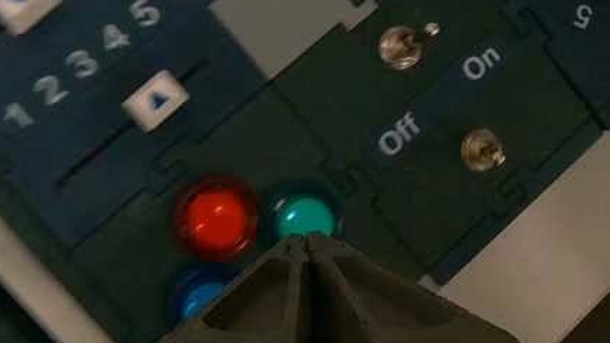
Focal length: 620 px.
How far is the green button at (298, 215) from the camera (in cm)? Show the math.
Real size ≈ 2.2 cm
Opposite edges: (277, 217), (333, 214)
Size in pixels = √((333 - 277)² + (217 - 214)²) = 56 px
Distance = focal length · real size / size in pixels = 620 · 2.2 / 56 = 24.4 cm
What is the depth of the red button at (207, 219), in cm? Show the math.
Real size ≈ 2.9 cm
Opposite edges: (178, 219), (256, 219)
Size in pixels = 256 - 178 = 78 px
Distance = focal length · real size / size in pixels = 620 · 2.9 / 78 = 23.1 cm
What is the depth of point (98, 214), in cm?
23.0
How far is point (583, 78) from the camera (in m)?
0.260
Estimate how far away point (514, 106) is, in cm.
25.6
